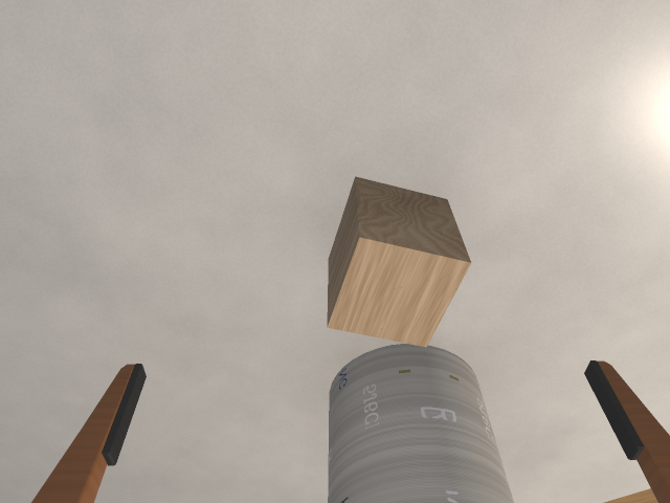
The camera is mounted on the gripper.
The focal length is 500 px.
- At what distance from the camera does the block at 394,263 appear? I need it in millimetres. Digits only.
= 139
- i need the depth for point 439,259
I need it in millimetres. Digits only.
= 138
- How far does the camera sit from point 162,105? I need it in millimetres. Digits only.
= 150
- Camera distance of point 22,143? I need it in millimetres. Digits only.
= 157
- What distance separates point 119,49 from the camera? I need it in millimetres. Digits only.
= 141
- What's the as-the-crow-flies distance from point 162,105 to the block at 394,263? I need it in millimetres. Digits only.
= 84
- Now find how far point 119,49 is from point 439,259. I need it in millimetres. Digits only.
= 108
